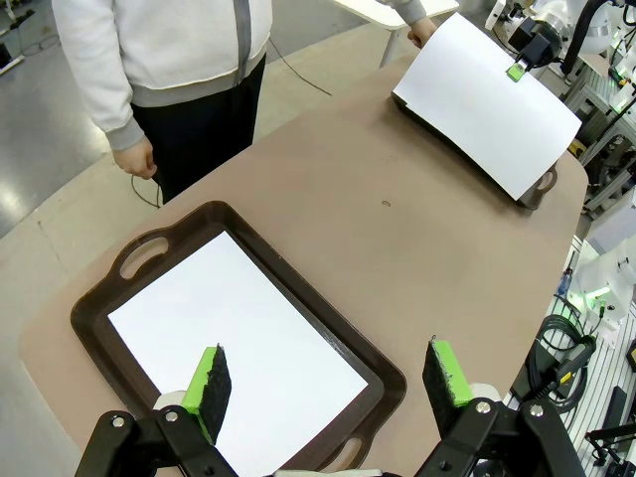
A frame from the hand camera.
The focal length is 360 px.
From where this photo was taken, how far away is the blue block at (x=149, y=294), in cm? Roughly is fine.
No blue block visible
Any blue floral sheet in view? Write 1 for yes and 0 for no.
0
